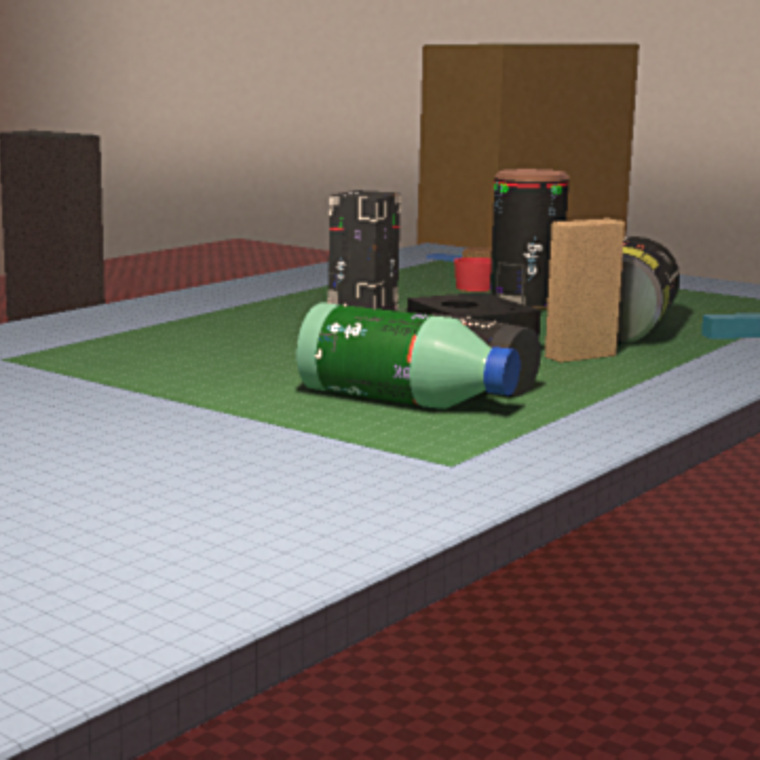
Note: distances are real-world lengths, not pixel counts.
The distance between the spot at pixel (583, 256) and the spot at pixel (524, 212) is 18.8 cm.
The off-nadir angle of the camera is 76°.
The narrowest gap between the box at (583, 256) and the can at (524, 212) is 15.4 cm.
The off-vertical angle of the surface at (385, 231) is 0°.
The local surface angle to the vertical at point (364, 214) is 0°.
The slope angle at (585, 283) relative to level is 90°.
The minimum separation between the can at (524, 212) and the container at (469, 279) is 3.8 cm.
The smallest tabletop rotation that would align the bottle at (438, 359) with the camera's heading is 63°.
